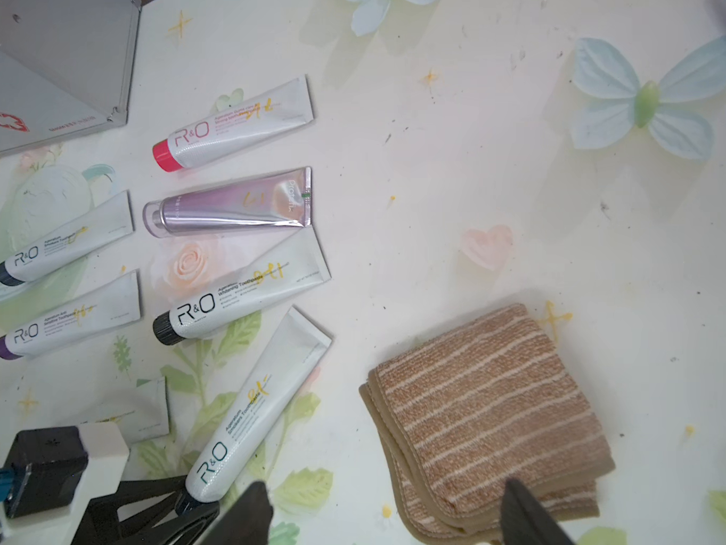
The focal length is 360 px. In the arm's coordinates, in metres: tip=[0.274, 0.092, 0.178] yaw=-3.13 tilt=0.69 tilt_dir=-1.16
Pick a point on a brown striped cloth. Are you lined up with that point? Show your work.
Brown striped cloth: at (480, 410)
Spot straight below the gripper: (459, 405)
Gap right in the image ≈ 0.014 m
Gap up in the image ≈ -0.002 m
Image right, in the arm's axes = (cos(yaw), sin(yaw)) = (cos(-3.13), sin(-3.13)) = (-1.000, -0.012)
Image up, in the arm's axes = (-sin(yaw), cos(yaw)) = (0.012, -1.000)
Move = gap right × image right + gap up × image up = 0.014 × (-1.000, -0.012) + (-0.002) × (0.012, -1.000) = (-0.014, 0.002) m
New position = tip + move = (0.274, 0.092) + (-0.014, 0.002) = (0.260, 0.094) m
Distance to move = √((-0.014)² + 0.002²) = 0.014 m
Lined up (within 0.02 m)? 0.014 < 0.02, so yes
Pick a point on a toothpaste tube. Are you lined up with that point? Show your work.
Toothpaste tube: at (274, 112)
Spot straight below the gripper: (459, 405)
Gap right in the image ≈ -0.170 m
Gap up in the image ≈ 0.243 m
Image right, in the arm's axes = (cos(yaw), sin(yaw)) = (cos(-3.13), sin(-3.13)) = (-1.000, -0.012)
Image up, in the arm's axes = (-sin(yaw), cos(yaw)) = (0.012, -1.000)
Move = gap right × image right + gap up × image up = -0.170 × (-1.000, -0.012) + 0.243 × (0.012, -1.000) = (0.173, -0.241) m
New position = tip + move = (0.274, 0.092) + (0.173, -0.241) = (0.447, -0.149) m
Distance to move = √(0.173² + (-0.241)²) = 0.297 m
Lined up (within 0.02 m)? 0.297 ≥ 0.02, so no
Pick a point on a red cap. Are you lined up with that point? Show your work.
Red cap: at (161, 150)
Spot straight below the gripper: (459, 405)
Gap right in the image ≈ -0.289 m
Gap up in the image ≈ 0.217 m
Image right, in the arm's axes = (cos(yaw), sin(yaw)) = (cos(-3.13), sin(-3.13)) = (-1.000, -0.012)
Image up, in the arm's axes = (-sin(yaw), cos(yaw)) = (0.012, -1.000)
Move = gap right × image right + gap up × image up = -0.289 × (-1.000, -0.012) + 0.217 × (0.012, -1.000) = (0.292, -0.214) m
New position = tip + move = (0.274, 0.092) + (0.292, -0.214) = (0.566, -0.122) m
Distance to move = √(0.292² + (-0.214)²) = 0.362 m
Lined up (within 0.02 m)? 0.362 ≥ 0.02, so no
